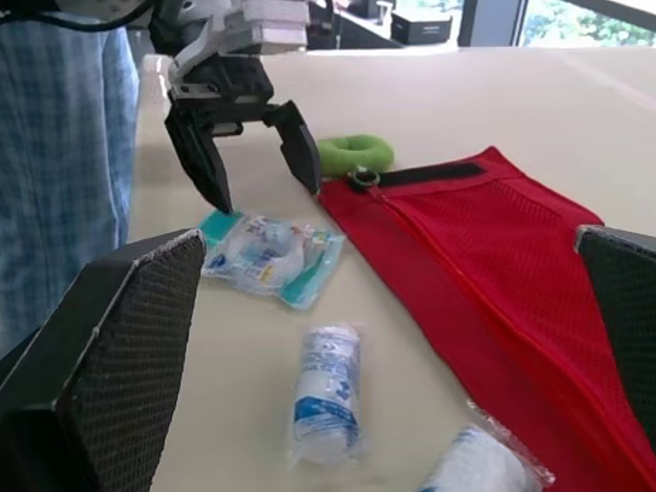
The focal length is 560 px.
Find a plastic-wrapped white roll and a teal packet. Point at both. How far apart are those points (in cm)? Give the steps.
Plastic-wrapped white roll: pixel (326, 403), depth ≈ 24.0 cm
Teal packet: pixel (266, 256), depth ≈ 36.6 cm
Difference in the image plane ≈ 6.9 cm
Depth difference = 36.6 − 24.0 = 12.6 cm
Distance = √(difference in the image plane² + depth difference²) = √(6.9² + 12.6²) = 14.4 cm
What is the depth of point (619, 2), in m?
1.075
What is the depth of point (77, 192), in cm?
82.7
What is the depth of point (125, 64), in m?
0.891
